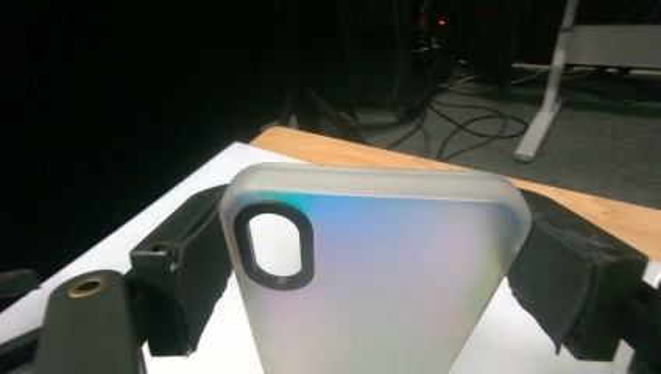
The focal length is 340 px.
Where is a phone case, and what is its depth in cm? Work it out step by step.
Location: (365, 299)
Endpoints: (234, 268), (507, 268)
Size in the image = 507 - 234 = 273 px
Real size: about 6.4 cm
Distance from the camera = focal length * real size / size in the image = 340 * 6.4 / 273 = 8.0 cm
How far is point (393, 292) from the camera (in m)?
0.084
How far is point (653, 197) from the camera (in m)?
1.123
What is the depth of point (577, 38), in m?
1.309
